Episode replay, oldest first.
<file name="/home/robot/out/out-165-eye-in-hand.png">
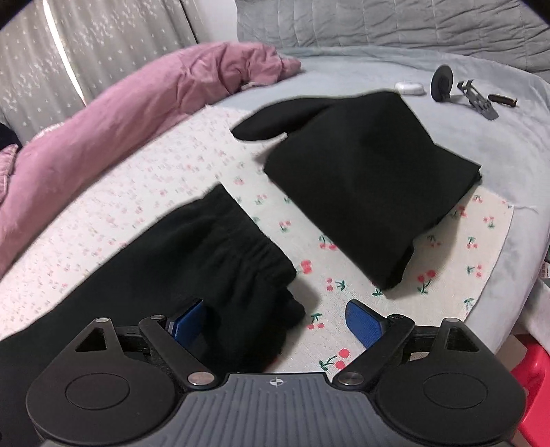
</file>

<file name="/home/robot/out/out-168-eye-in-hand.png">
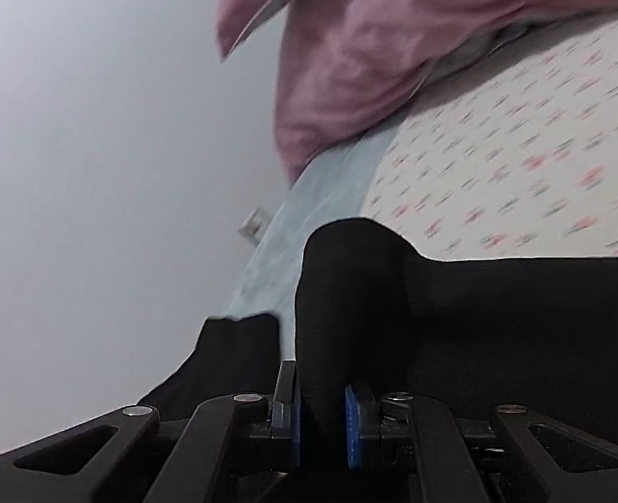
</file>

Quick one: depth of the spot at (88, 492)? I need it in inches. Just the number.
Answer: 2.3
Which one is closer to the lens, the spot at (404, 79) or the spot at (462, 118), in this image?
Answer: spot at (462, 118)
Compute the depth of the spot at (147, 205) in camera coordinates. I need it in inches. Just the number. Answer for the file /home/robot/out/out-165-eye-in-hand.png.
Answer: 13.0
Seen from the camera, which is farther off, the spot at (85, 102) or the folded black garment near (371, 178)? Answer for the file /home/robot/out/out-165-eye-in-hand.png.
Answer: spot at (85, 102)
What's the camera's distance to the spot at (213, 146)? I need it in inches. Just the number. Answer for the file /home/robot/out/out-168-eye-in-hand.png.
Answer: 51.8
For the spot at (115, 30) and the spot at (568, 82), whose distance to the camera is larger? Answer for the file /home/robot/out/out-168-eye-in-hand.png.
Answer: spot at (115, 30)
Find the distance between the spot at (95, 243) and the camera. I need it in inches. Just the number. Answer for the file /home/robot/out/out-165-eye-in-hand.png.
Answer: 12.1
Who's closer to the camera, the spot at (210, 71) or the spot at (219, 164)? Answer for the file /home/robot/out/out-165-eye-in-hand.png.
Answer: spot at (219, 164)
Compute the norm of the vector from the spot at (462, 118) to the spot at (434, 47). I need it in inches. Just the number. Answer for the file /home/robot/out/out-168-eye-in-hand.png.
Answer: 3.6
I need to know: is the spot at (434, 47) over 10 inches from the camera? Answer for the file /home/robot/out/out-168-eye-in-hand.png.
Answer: Yes.
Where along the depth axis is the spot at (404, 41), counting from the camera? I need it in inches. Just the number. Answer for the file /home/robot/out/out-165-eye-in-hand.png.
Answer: 20.3
